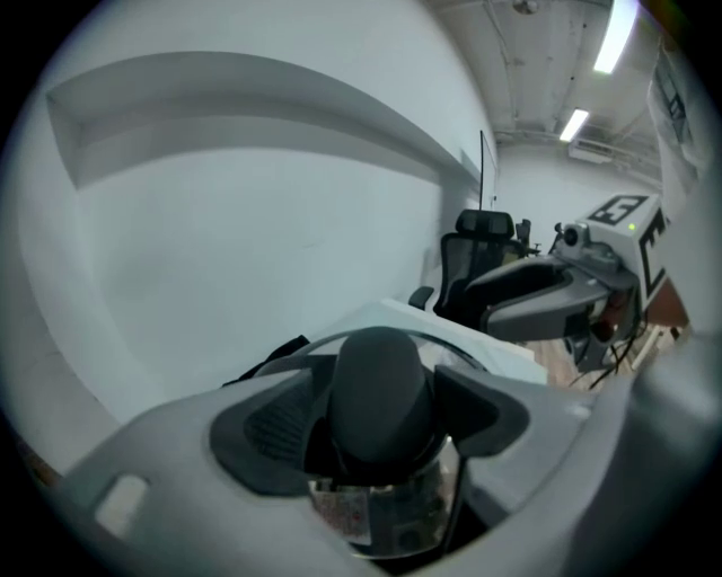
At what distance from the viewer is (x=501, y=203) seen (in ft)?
11.049

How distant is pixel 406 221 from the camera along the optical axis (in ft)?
2.867

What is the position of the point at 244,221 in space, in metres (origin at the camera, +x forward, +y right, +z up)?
(0.351, -0.306, 0.162)

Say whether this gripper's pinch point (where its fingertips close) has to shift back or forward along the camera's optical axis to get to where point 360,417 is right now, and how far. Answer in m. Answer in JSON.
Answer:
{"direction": "back", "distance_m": 0.033}

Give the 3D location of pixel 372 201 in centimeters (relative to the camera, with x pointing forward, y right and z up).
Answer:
(65.7, 1.9, 35.4)

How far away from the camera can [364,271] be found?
723mm

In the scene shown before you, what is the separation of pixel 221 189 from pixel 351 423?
49.4 centimetres

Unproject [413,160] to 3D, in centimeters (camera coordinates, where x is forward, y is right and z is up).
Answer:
(79.6, 24.9, 69.8)

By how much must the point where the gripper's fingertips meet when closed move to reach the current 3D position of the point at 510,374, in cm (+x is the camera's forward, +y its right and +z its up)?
(22.9, 36.4, -17.8)

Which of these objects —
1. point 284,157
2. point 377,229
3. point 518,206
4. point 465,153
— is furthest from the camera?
point 518,206

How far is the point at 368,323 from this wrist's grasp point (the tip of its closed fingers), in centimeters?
49.1

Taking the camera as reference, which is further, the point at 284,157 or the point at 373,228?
the point at 373,228

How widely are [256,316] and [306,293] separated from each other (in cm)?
16.8

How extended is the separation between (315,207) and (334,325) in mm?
414

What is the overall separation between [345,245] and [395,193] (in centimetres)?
39.0

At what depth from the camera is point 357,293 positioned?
0.718m

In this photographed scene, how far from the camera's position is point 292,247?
1.529 feet

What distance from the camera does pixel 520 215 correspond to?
10.283 feet

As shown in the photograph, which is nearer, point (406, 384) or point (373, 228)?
point (406, 384)

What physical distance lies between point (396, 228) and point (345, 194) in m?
0.348

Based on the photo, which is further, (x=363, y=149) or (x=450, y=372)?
(x=363, y=149)

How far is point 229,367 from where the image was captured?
15.03 inches

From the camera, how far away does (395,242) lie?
0.843 meters

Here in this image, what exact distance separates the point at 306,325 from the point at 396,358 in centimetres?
52.2

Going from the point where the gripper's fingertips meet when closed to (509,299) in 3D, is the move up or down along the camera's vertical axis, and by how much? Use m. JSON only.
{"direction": "up", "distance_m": 0.040}

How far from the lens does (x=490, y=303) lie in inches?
6.08

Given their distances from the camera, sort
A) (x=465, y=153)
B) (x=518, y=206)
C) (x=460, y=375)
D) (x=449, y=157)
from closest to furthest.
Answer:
(x=460, y=375) < (x=449, y=157) < (x=465, y=153) < (x=518, y=206)
